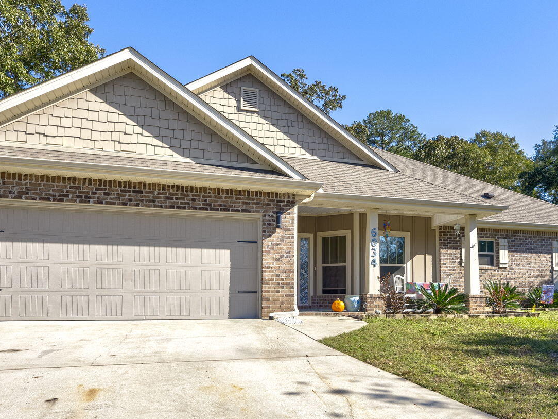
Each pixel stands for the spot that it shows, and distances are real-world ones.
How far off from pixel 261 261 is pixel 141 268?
7.41 ft

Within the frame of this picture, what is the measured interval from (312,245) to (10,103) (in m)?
8.23

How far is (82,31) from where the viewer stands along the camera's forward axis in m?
26.5

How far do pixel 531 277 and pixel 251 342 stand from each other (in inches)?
467

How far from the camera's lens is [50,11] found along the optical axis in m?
26.3

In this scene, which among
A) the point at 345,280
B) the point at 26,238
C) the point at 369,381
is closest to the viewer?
the point at 369,381

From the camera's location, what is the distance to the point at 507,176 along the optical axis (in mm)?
42652

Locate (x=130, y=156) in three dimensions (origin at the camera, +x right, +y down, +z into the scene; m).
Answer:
(-2.76, -1.00, 10.38)

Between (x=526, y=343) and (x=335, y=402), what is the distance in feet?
14.6

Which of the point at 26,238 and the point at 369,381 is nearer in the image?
the point at 369,381

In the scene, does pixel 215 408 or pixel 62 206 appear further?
pixel 62 206

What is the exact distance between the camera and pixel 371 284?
12.7 meters

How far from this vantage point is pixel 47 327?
30.2ft

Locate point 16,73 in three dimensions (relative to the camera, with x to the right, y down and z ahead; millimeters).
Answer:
(-11036, -5789, 23627)

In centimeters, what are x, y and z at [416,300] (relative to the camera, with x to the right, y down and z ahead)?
(347, 226, 1318)

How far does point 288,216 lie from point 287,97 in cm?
550

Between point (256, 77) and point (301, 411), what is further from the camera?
point (256, 77)

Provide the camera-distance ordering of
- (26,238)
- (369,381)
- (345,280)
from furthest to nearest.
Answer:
1. (345,280)
2. (26,238)
3. (369,381)

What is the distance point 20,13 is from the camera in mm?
24882

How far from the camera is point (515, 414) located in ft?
16.7

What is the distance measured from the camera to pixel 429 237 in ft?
49.4

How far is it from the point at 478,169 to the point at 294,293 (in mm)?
33143

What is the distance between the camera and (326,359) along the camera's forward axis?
24.1 feet
